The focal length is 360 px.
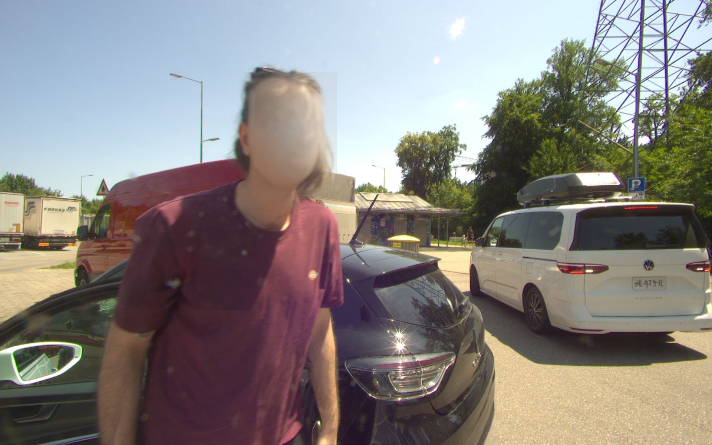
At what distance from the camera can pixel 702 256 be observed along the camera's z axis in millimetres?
4406

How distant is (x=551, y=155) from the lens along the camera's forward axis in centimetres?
3200

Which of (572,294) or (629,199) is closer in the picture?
(572,294)

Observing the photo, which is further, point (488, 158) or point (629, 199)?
point (488, 158)

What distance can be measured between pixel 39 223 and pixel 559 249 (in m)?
34.7

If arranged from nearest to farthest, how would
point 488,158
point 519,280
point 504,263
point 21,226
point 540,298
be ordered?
point 540,298 < point 519,280 < point 504,263 < point 21,226 < point 488,158

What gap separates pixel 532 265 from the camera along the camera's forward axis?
18.1 ft

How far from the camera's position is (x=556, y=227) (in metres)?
4.83

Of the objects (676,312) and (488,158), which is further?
(488,158)

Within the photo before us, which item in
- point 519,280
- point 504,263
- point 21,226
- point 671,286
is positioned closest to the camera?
point 671,286

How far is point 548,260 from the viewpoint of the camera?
512 cm

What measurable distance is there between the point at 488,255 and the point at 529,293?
1887 millimetres

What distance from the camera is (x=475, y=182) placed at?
5540 centimetres

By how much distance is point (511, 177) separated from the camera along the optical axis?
4993 centimetres

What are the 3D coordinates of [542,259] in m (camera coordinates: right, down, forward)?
(2.68, 0.42, 5.24)

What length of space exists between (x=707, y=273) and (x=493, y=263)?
3.16m

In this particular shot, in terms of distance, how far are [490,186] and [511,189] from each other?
9.49ft

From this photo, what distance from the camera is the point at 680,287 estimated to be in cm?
441

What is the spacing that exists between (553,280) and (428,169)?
60.3 metres

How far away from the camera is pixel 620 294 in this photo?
14.5ft

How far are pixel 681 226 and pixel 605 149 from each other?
191ft

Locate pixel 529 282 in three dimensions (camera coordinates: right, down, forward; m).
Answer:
(2.64, 0.77, 5.55)

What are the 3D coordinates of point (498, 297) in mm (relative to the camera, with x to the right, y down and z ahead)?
(2723, 1264, 6978)
